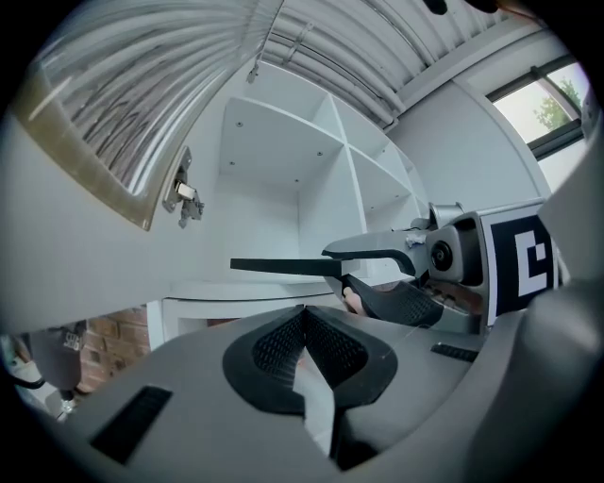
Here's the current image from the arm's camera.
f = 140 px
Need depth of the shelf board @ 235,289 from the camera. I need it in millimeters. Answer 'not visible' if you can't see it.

127 mm

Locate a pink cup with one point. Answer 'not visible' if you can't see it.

not visible

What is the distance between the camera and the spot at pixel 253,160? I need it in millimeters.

343 mm

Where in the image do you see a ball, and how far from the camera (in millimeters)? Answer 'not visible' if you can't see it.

not visible

